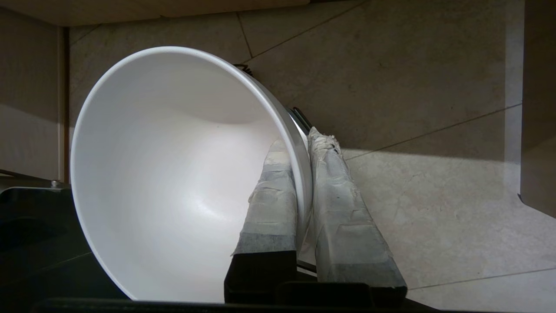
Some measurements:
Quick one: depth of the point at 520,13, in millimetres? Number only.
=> 555
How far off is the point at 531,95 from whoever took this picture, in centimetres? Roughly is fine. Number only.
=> 49
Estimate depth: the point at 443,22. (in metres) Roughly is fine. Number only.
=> 0.60
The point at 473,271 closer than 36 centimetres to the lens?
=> nope
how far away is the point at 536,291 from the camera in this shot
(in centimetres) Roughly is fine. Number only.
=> 57
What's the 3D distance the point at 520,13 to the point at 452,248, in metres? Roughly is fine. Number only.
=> 0.50
